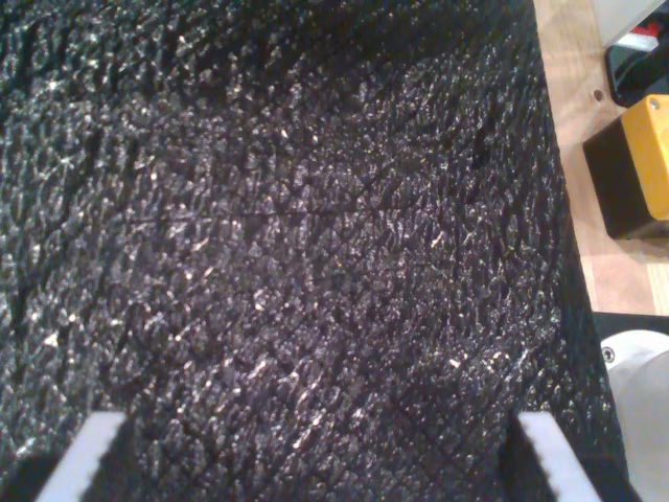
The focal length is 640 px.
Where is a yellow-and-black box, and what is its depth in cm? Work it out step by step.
Position in the image: (628, 152)
Opposite edges: (626, 112), (626, 237)
Apparent span = 237 − 112 = 125 px
Real span ≈ 7.4 cm
Distance from the camera = focal length × real span ÷ apparent span = 640 × 7.4 ÷ 125 = 37.9 cm
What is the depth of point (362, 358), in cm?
22.8
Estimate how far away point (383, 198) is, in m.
0.256
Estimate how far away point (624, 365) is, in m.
0.349
